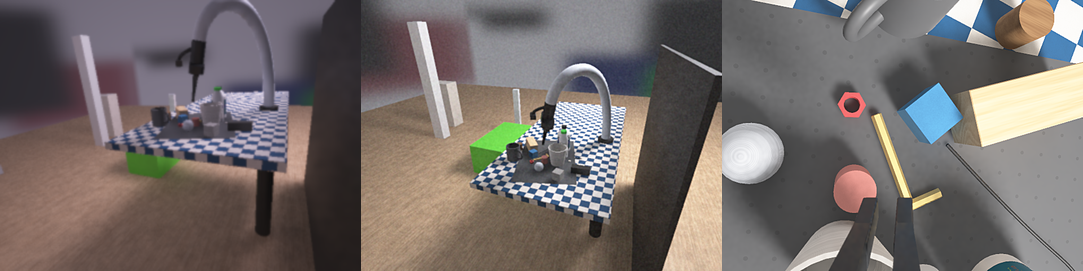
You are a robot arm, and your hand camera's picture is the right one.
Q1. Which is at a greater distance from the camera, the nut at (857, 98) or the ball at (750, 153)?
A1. nut

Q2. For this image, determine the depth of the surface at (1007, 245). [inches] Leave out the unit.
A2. 10.5

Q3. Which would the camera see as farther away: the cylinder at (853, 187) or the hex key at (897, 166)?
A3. hex key

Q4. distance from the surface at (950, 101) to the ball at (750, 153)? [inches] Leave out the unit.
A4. 5.7

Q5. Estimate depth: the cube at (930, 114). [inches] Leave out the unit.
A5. 8.3

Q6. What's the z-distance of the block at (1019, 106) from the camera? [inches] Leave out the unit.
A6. 8.1

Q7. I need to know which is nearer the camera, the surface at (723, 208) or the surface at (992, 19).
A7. surface at (723, 208)

